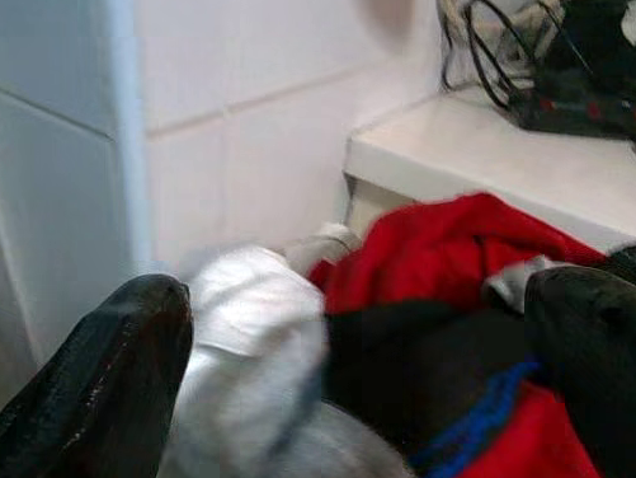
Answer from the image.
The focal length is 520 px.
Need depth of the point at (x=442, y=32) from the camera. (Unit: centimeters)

47.4

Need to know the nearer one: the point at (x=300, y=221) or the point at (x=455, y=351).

point at (x=455, y=351)

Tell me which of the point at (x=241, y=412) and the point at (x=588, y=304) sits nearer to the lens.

point at (x=588, y=304)

